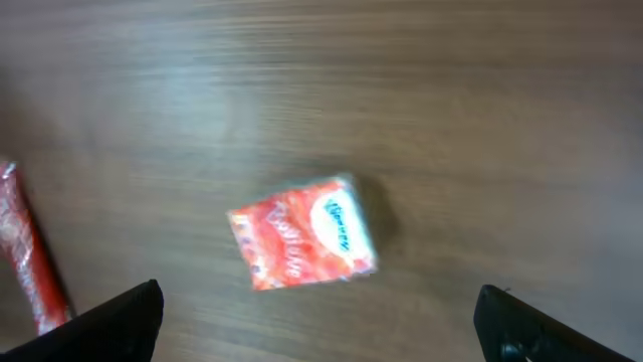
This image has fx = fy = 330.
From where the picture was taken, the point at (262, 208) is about 7.1 in away.
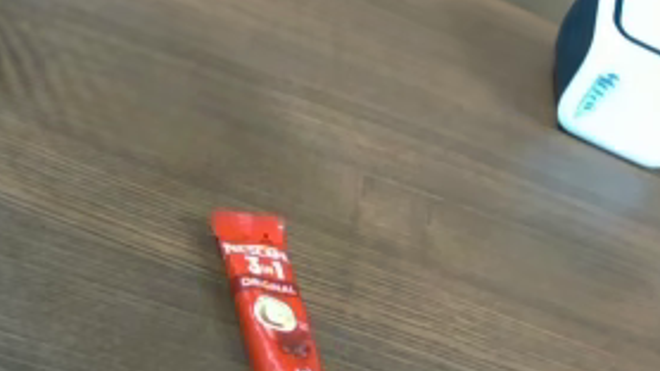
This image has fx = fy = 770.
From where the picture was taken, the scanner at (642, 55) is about 19.0 in away.
